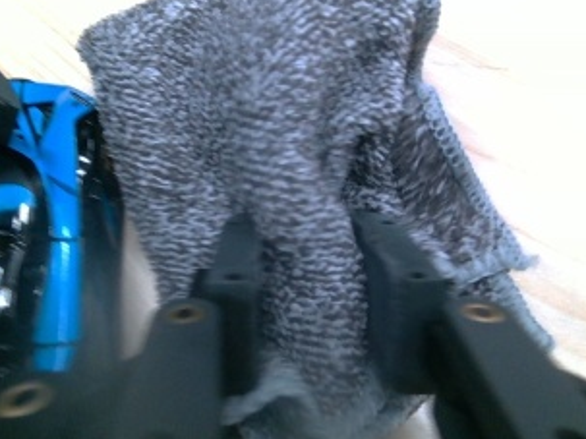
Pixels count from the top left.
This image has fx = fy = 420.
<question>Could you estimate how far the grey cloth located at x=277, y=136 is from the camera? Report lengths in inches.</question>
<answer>3.2 in.</answer>
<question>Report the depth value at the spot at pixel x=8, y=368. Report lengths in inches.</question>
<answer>3.2 in.</answer>
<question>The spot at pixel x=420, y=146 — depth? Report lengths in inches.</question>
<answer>3.6 in.</answer>
